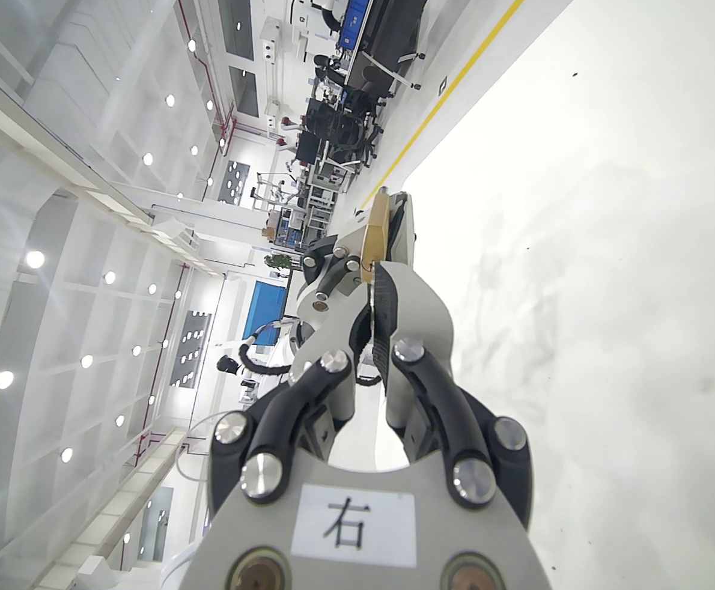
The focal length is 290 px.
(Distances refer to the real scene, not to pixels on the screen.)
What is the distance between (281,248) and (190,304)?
280.1cm

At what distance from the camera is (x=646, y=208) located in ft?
0.63

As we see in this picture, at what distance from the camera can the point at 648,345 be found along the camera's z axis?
0.18 meters

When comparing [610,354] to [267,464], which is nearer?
[267,464]

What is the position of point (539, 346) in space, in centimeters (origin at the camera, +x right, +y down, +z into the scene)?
(17.1, 4.7, 26.7)

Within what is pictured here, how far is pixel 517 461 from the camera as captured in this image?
0.08 m

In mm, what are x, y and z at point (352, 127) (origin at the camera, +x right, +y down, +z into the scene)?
(-49, -2629, 4334)

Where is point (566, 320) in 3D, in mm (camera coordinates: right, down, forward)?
(180, 21, 243)

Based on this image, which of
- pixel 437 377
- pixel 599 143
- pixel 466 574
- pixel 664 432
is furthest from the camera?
pixel 599 143

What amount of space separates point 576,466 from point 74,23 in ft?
19.50

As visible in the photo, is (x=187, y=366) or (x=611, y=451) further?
(x=187, y=366)

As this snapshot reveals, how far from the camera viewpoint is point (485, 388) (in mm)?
332

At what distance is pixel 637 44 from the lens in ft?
0.67

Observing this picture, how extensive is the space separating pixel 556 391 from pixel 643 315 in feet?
0.30

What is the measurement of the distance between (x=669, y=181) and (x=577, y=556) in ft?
0.90

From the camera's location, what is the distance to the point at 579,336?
23.0cm

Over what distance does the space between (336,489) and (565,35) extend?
0.46 m

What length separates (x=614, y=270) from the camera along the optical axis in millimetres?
209

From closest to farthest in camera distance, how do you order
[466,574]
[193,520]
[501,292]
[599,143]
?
[466,574] → [599,143] → [501,292] → [193,520]

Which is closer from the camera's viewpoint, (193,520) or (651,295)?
(651,295)

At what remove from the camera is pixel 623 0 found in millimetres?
218

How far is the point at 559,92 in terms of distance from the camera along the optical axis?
0.28 m

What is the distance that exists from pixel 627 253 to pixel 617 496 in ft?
0.55
